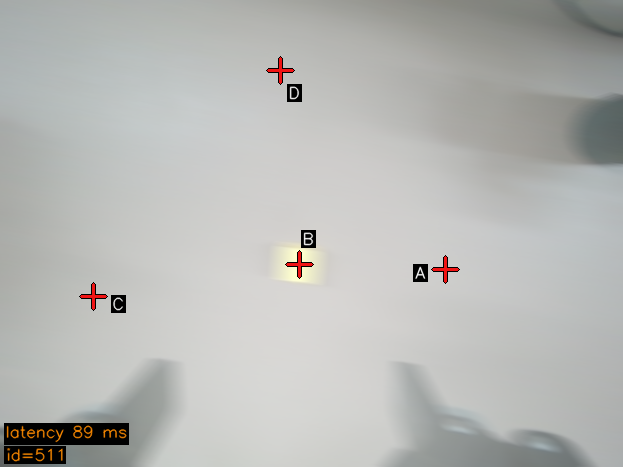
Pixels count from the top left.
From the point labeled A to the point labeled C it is 22.2 inches.
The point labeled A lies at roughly 23.2 inches from the camera.
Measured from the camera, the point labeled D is 21.8 inches away.
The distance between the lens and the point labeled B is 21.2 inches.
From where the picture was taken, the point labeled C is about 23.9 inches away.
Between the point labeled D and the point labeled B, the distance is 11.3 inches.
